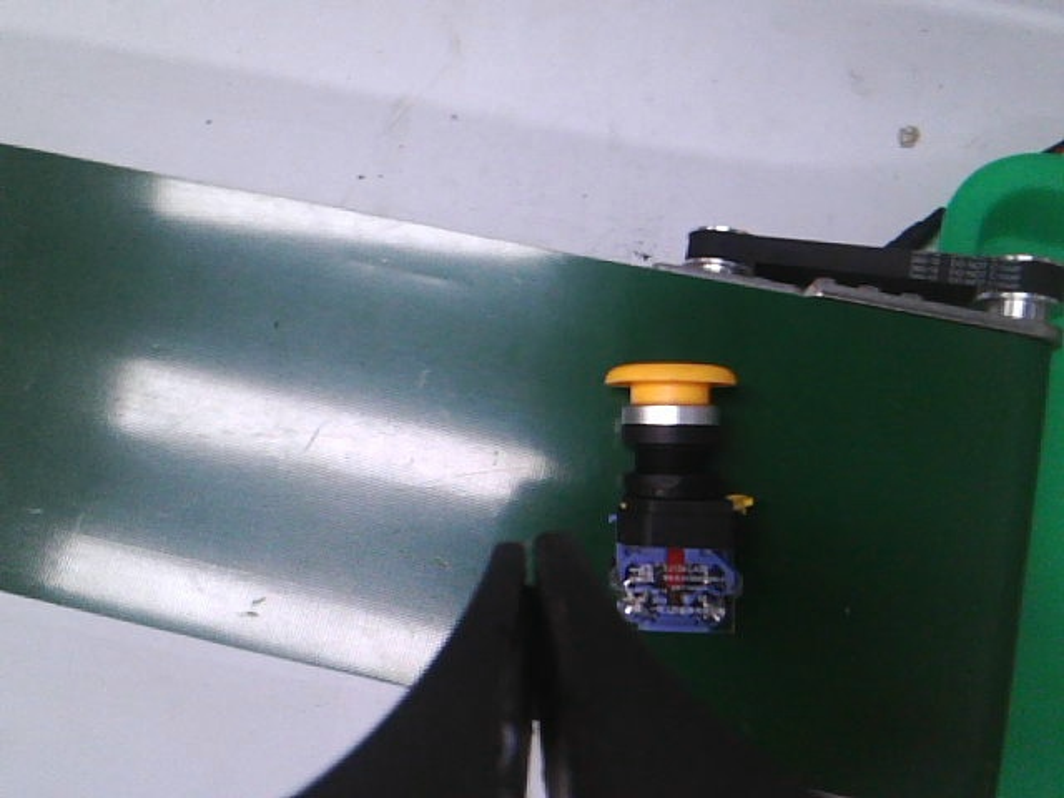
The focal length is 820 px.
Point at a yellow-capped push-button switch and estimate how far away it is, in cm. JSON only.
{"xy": [659, 383], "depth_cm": 24.8}
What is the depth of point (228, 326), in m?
0.269
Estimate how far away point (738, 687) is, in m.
0.247
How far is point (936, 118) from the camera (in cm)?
34.0
